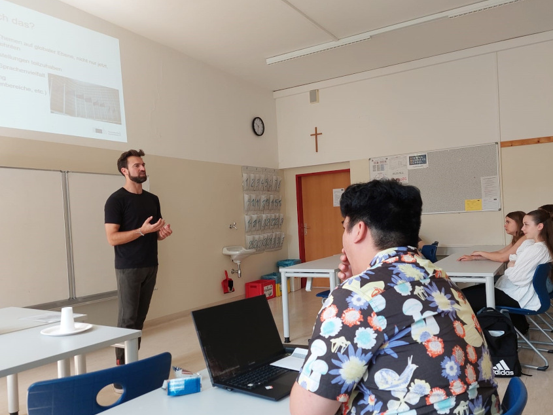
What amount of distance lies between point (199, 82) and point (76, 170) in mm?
2270

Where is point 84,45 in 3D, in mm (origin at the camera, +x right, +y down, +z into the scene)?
(-1925, -1622, 4511)

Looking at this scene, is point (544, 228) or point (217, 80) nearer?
point (544, 228)

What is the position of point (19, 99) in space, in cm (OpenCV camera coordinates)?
(-224, -94, 394)

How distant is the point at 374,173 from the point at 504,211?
189 cm

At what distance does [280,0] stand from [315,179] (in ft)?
11.4

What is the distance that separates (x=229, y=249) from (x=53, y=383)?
5.05 metres

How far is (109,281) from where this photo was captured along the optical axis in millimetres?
4504

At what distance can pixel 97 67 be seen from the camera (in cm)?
463

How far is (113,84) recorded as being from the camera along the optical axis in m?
4.79

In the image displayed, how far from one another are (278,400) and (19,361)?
3.52 feet

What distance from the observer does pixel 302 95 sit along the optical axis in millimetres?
7284

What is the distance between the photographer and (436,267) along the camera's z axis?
109cm

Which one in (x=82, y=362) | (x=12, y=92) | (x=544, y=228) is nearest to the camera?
(x=82, y=362)

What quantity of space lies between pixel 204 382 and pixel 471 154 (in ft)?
18.0

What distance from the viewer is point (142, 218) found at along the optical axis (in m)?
3.37

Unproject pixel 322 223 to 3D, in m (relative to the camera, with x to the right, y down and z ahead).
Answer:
(0.80, 0.28, 7.39)

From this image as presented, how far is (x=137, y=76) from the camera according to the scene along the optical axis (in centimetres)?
509

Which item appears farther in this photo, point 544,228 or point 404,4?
point 404,4

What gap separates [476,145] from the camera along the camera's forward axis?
19.1 ft

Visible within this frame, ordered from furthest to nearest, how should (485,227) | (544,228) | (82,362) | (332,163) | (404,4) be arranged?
1. (332,163)
2. (485,227)
3. (404,4)
4. (544,228)
5. (82,362)

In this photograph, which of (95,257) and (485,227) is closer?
(95,257)

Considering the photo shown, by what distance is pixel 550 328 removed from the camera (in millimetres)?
4046
